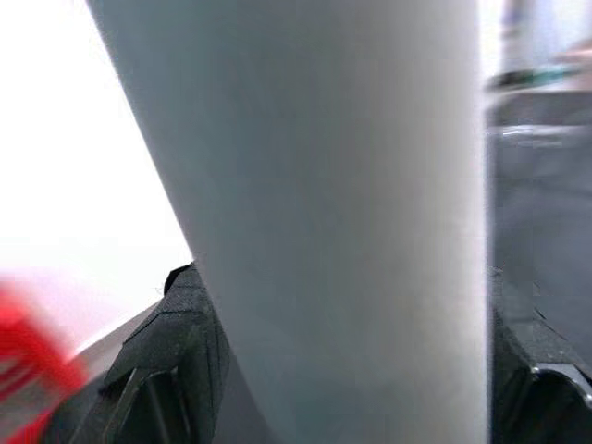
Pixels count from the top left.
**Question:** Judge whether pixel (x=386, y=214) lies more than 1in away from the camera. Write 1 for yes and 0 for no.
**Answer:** 1

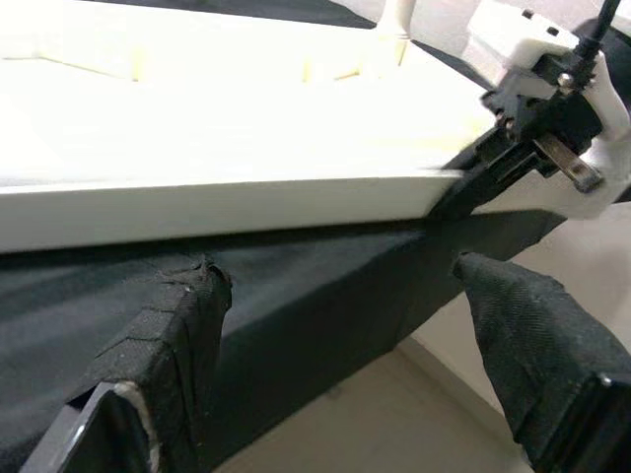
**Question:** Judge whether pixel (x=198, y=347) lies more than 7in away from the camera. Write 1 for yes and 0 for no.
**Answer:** 0

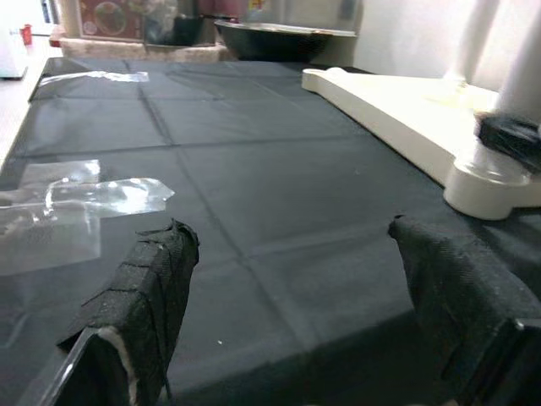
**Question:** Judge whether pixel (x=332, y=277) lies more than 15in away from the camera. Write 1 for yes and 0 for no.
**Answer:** 0

